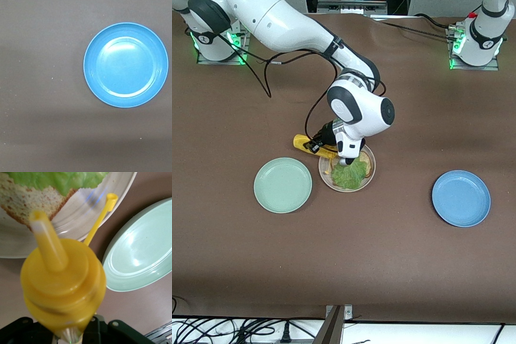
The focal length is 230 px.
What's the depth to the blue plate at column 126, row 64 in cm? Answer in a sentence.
The camera is separated from the blue plate at column 126, row 64 by 54.6 centimeters.
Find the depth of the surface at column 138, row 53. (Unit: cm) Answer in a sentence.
The distance between the lens and the surface at column 138, row 53 is 54.0 centimeters.
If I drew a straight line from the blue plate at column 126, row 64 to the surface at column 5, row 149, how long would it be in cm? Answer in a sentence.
The straight-line distance between the blue plate at column 126, row 64 and the surface at column 5, row 149 is 38.2 centimeters.
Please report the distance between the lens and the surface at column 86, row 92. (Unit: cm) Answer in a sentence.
Measured from the camera, the surface at column 86, row 92 is 56.8 centimeters away.
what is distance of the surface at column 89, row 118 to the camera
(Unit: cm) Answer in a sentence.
Measured from the camera, the surface at column 89, row 118 is 57.5 centimeters away.
